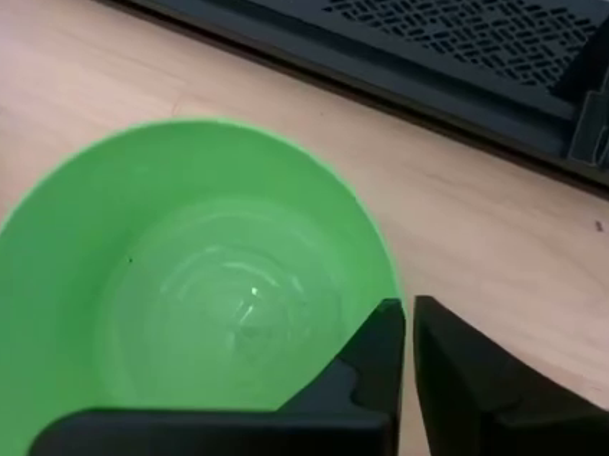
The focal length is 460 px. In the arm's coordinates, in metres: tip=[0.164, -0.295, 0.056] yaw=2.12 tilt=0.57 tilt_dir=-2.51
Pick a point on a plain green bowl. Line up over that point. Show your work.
Plain green bowl: pixel (187, 276)
Where the gripper would land: (395, 319)
Gap right in the image: about -0.071 m
Gap up in the image: about 0.013 m
Image right, in the arm's axes = (cos(yaw), sin(yaw)) = (cos(2.12), sin(2.12)) = (-0.522, 0.853)
Image up, in the arm's axes = (-sin(yaw), cos(yaw)) = (-0.853, -0.522)
Move = gap right * image right + gap up * image up = -0.071 * (-0.522, 0.853) + 0.013 * (-0.853, -0.522) = (0.026, -0.067) m
Goal = tip + move = (0.164, -0.295) + (0.026, -0.067) = (0.190, -0.362) m
Length of the move = sqrt(0.026^2 + (-0.067)^2) = 0.072 m
Already lined up (within 0.02 m)? 0.072 >= 0.02, so no
